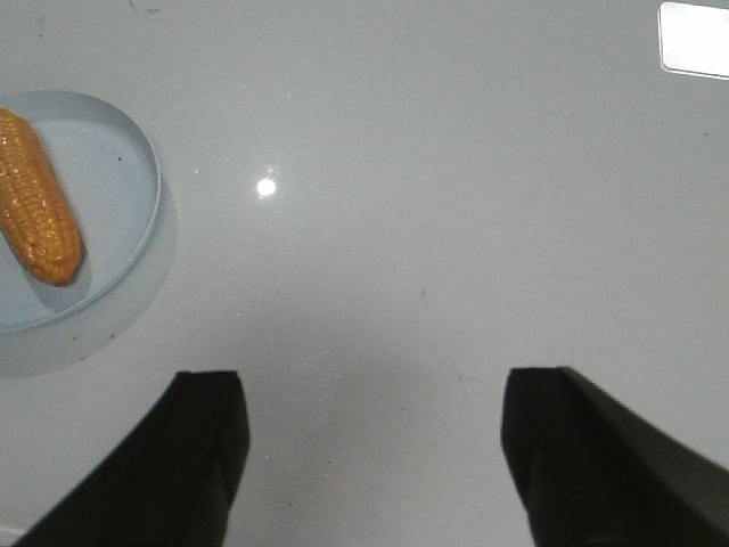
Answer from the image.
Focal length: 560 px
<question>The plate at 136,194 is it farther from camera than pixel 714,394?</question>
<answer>yes</answer>
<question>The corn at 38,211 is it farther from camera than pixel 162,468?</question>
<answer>yes</answer>
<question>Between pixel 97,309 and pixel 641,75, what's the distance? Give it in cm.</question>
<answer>about 44.1 centimetres</answer>
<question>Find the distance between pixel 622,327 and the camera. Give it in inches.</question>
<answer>about 14.3 inches</answer>
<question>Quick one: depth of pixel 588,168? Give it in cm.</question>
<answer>about 41.4 centimetres</answer>
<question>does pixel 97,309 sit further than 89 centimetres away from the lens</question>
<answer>no</answer>
